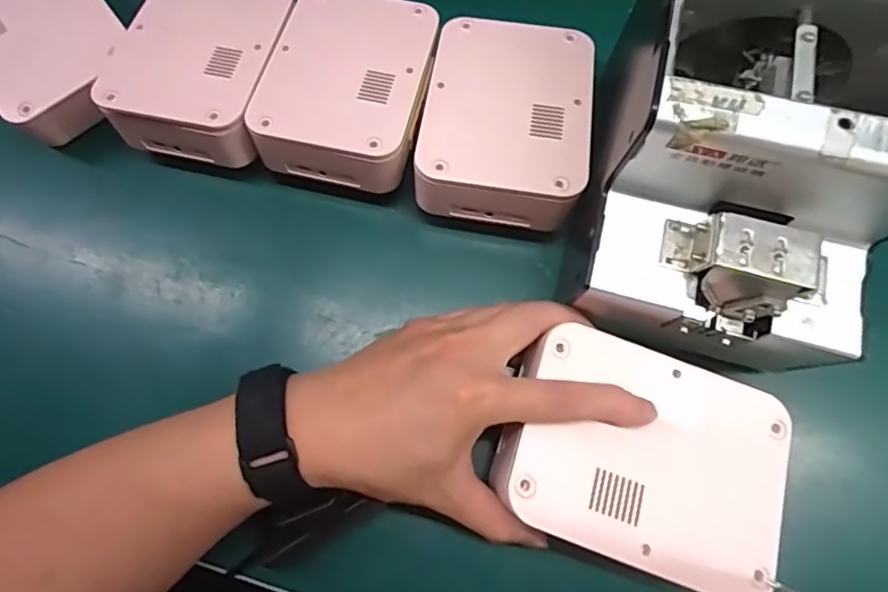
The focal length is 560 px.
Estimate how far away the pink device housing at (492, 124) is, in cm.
34.7
